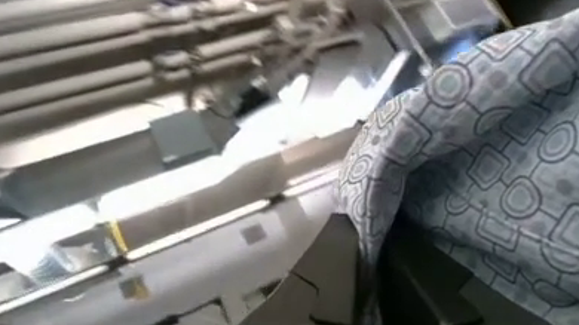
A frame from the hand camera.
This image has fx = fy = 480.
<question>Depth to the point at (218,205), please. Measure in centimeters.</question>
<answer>356.6 centimeters</answer>
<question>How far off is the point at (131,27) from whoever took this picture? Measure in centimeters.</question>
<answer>223.9 centimeters</answer>
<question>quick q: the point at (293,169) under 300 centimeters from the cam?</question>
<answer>no</answer>
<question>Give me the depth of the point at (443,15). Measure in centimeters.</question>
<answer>296.3 centimeters</answer>
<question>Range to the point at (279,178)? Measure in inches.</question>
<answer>142.8 inches</answer>
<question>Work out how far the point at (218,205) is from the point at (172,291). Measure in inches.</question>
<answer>27.4 inches</answer>
